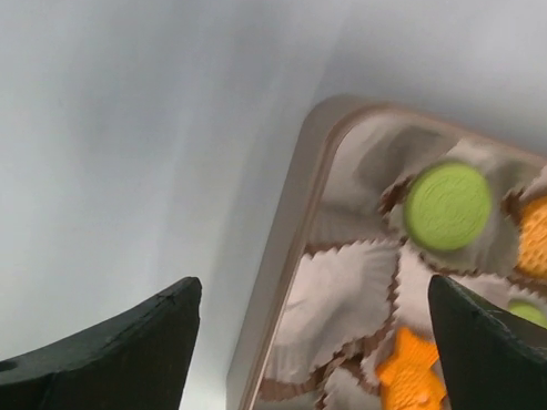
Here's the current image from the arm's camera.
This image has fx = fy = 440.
Q: If this photo were rotated 180 degrees, which would then sit nearer the bottom edge, the green round cookie at (449, 201) or the orange fish-shaped cookie at (412, 391)?
A: the green round cookie
Q: If you swept your eyes up from the bottom edge of the picture, which of the orange fish-shaped cookie at (412, 391) or the green round cookie at (449, 201) would you come to first?
A: the orange fish-shaped cookie
Q: Laying a cloth over one half of the frame, right or left, which half leaves the orange fish-shaped cookie at (412, 391) covered?
A: right
Q: From the wrist camera's view, which side of the green round cookie at (449, 201) faces toward the gripper: right or left?
A: left
